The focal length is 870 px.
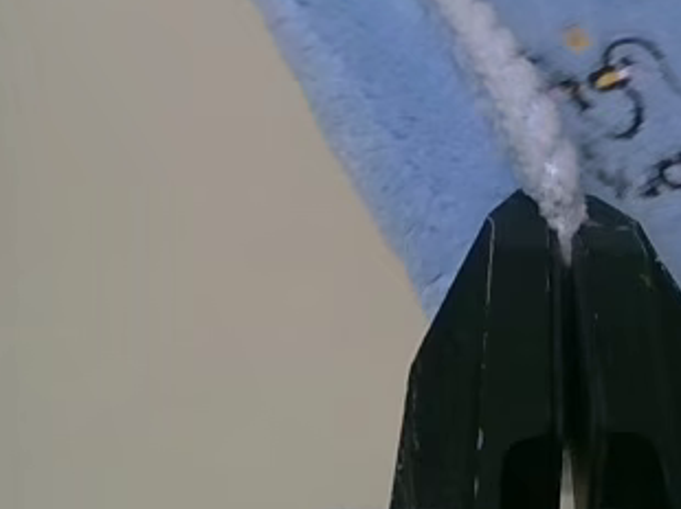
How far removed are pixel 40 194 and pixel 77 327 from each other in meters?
0.037

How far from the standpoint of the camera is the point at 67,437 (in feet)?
0.647

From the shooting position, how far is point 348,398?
0.195 meters

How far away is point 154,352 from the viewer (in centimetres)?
20.4

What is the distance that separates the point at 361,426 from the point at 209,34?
11.6 centimetres

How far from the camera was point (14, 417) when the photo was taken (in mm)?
200

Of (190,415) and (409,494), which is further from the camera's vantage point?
(190,415)

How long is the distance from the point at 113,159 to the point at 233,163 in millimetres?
30

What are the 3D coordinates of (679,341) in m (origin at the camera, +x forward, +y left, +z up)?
(0.090, -0.036, -0.009)

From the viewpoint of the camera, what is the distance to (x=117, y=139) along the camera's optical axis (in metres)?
0.227

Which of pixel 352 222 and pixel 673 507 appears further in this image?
pixel 352 222

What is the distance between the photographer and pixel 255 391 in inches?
7.79

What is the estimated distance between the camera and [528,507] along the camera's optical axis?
0.084m

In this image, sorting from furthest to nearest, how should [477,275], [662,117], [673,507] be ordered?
[662,117]
[477,275]
[673,507]

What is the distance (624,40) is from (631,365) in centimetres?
12.4

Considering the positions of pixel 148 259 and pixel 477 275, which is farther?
pixel 148 259

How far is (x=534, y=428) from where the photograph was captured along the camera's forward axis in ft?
0.268

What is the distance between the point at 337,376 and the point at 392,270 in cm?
2.7

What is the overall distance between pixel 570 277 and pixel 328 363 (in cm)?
10.1

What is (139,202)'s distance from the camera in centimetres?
21.9

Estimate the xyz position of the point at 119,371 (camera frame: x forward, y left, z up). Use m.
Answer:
(0.202, 0.048, -0.025)

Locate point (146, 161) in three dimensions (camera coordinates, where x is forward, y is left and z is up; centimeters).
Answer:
(22.4, 4.8, 2.4)

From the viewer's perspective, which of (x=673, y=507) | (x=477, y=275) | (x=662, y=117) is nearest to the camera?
(x=673, y=507)
